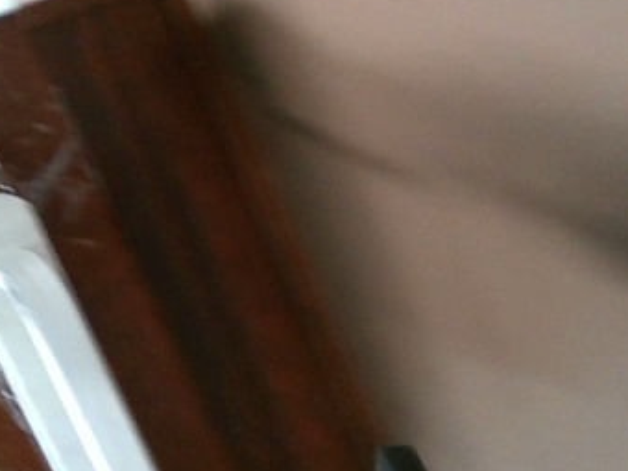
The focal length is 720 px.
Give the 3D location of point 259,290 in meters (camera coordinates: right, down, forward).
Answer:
(-0.031, 0.030, 0.397)

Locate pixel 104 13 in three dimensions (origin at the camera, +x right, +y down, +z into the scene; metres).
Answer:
(-0.102, -0.108, 0.332)

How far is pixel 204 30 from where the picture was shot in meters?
0.366

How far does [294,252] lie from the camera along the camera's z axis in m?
0.410

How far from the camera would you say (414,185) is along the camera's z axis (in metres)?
0.307

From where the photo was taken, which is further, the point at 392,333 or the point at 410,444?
the point at 410,444

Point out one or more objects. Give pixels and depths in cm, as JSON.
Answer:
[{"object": "long white bar handle", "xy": [45, 346], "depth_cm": 27.8}]

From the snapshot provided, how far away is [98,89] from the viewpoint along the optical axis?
33.0cm

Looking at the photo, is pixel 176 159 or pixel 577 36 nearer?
pixel 577 36

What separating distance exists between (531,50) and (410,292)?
0.480 feet

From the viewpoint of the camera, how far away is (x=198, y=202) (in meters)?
0.370

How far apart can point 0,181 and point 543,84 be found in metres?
0.219

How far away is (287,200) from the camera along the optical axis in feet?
1.285

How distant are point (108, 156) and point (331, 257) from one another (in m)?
0.129

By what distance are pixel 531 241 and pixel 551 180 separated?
30 millimetres

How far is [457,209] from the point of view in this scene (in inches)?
11.62

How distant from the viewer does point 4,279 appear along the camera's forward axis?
27.0 cm

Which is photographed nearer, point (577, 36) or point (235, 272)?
point (577, 36)
